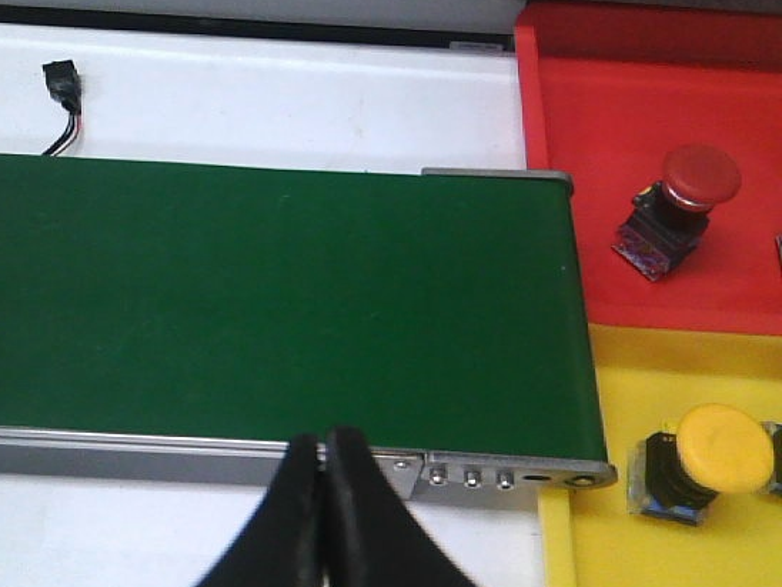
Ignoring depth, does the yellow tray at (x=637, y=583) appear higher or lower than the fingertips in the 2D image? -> lower
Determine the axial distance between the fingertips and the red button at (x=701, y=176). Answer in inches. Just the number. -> 10.1
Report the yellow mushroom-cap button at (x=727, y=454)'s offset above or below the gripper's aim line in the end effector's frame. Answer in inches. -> down: 3.5
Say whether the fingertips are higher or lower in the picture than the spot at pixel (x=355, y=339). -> lower
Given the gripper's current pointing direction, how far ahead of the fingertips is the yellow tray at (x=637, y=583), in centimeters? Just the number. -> 16.6
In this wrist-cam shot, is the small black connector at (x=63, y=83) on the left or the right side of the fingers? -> left
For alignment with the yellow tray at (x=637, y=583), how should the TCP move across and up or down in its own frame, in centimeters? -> right: 14.3, then down: 17.1
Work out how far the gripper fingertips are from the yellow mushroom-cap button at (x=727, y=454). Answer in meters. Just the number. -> 0.235
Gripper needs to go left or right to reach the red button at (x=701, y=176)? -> right
